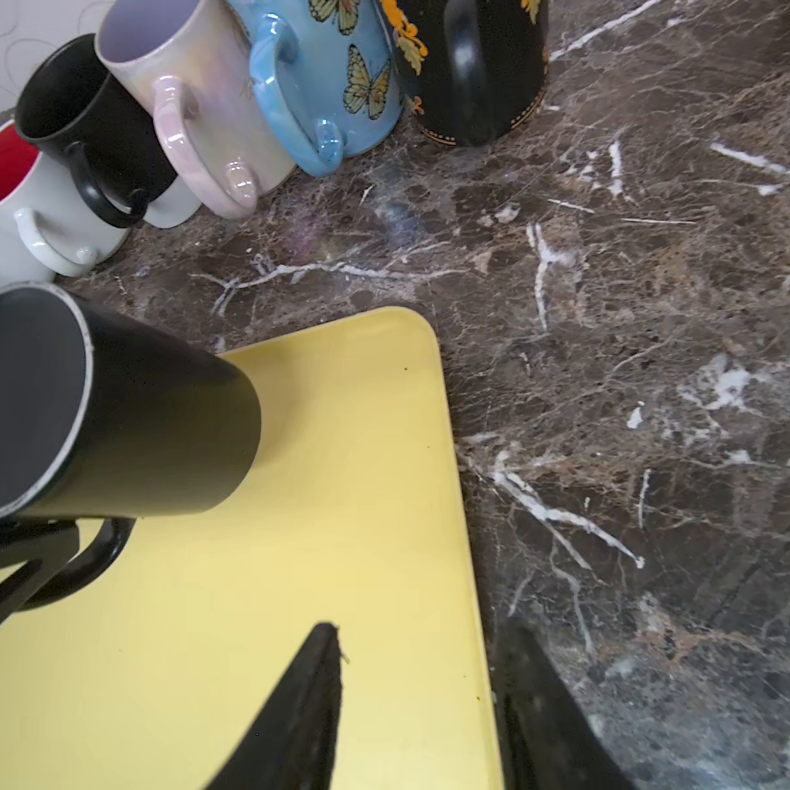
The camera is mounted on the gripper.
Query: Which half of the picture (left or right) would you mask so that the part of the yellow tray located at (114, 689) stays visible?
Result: right
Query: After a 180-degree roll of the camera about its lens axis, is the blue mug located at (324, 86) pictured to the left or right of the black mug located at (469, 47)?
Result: right
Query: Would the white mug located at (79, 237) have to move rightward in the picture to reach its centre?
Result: yes
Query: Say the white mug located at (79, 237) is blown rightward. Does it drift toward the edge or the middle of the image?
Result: the middle
